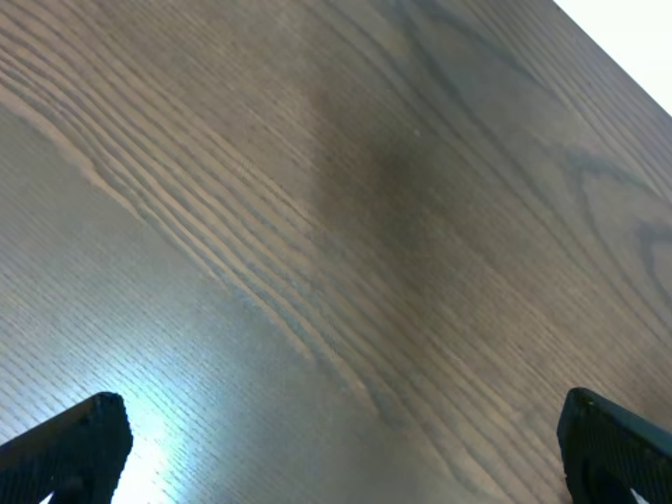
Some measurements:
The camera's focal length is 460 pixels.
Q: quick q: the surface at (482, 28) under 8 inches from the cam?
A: No
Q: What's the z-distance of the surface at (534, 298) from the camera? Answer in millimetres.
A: 360 millimetres
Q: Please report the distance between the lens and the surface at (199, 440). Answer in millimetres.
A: 310 millimetres
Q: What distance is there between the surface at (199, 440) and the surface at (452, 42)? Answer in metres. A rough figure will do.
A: 0.36 metres
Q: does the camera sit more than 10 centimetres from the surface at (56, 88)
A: Yes
